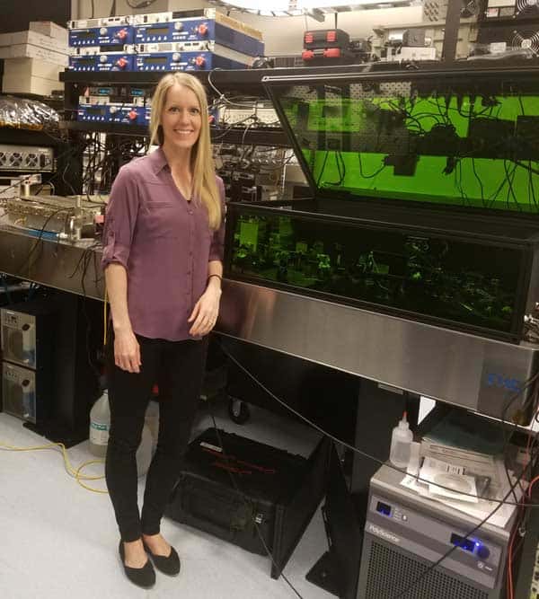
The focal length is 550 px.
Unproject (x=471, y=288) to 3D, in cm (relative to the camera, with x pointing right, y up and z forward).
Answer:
(50, 3, 137)

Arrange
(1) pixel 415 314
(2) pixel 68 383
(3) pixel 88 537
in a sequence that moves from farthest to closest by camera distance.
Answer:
(2) pixel 68 383, (3) pixel 88 537, (1) pixel 415 314

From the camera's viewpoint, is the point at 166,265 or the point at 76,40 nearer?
the point at 166,265

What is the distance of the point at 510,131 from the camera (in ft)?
4.67

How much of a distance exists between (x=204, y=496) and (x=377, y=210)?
108cm

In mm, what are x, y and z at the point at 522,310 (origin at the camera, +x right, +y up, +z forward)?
(554, -24, 1208)

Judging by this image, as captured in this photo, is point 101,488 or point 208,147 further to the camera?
point 101,488

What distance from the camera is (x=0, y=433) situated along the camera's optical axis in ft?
7.80

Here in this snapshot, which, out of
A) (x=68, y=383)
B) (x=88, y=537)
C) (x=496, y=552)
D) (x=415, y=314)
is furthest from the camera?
(x=68, y=383)

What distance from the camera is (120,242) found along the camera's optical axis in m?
1.37

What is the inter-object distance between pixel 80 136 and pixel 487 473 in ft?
8.27

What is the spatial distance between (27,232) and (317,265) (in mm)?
1287

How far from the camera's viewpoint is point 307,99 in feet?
5.26

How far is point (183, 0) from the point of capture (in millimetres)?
3969

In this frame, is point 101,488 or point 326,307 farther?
point 101,488

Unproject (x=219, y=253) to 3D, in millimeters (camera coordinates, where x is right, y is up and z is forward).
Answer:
(-145, 134, 1609)

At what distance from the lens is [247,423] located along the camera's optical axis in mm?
2717

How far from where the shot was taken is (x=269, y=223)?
1.60 m

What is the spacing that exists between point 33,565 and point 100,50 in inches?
79.0

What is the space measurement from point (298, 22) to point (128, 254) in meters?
3.05

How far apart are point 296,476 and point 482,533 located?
77 centimetres

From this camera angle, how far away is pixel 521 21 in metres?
1.84

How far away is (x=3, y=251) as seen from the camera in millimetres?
2344
